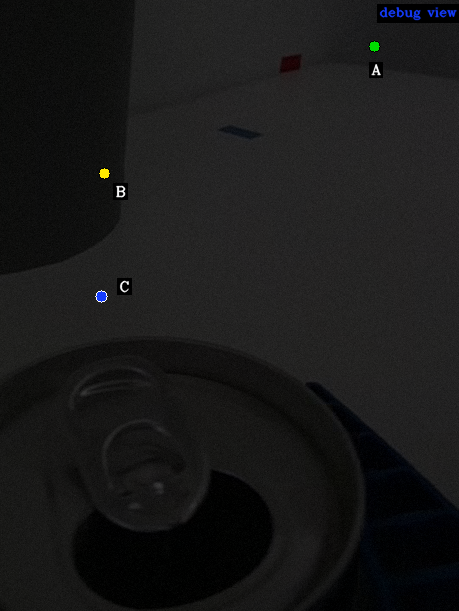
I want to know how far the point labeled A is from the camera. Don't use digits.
Thirty-six inches
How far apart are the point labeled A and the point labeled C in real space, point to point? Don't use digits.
Twenty-nine inches
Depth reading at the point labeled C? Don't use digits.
Thirteen inches
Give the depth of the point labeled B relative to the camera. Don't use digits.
Fourteen inches
